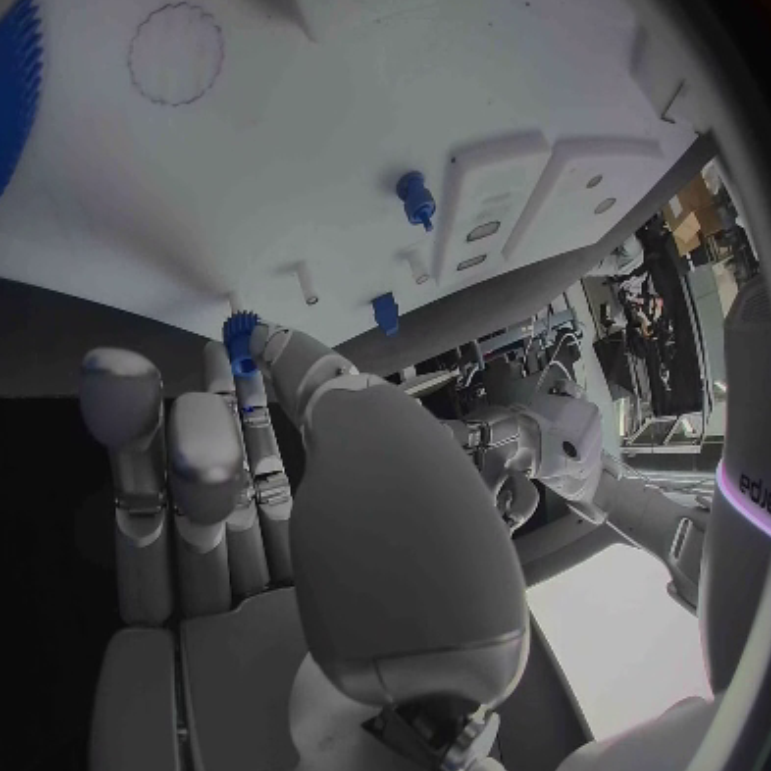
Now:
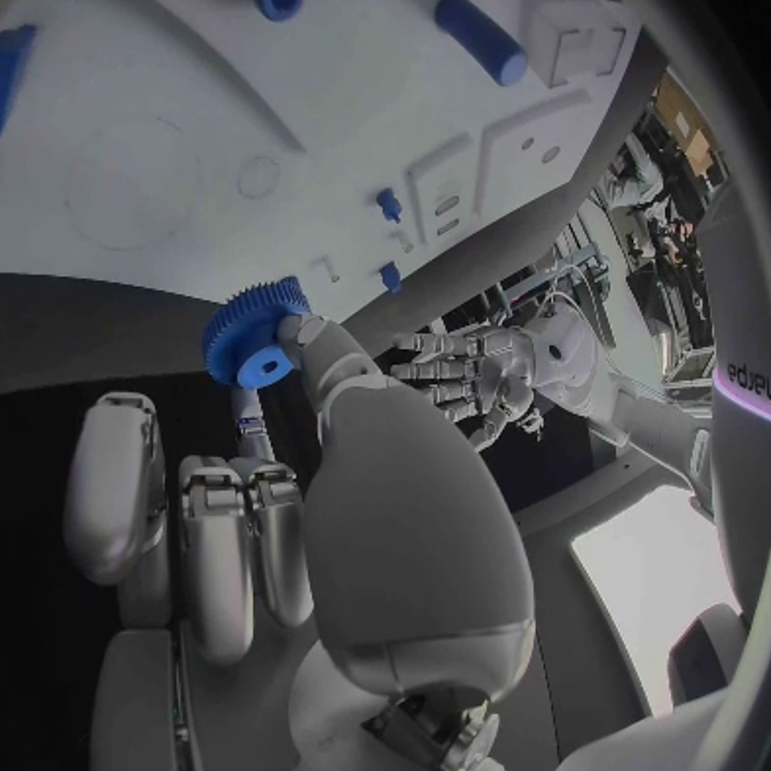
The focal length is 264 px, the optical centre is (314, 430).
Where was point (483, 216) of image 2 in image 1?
[510, 260]
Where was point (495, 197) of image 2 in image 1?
[533, 238]
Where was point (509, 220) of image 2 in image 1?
[524, 272]
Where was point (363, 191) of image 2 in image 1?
[384, 165]
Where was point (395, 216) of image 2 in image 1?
[425, 220]
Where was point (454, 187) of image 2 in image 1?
[501, 207]
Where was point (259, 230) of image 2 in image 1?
[184, 187]
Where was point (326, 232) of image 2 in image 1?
[308, 221]
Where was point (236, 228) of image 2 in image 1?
[136, 174]
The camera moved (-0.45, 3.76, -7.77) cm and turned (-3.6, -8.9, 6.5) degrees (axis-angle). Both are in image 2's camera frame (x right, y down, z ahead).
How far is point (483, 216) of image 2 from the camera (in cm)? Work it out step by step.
In image 1: (510, 260)
Lens distortion: too large to triangulate
Depth ≈ 22.2 cm
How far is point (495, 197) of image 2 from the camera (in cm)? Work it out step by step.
In image 1: (533, 238)
Lens distortion: too large to triangulate
Depth ≈ 18.8 cm
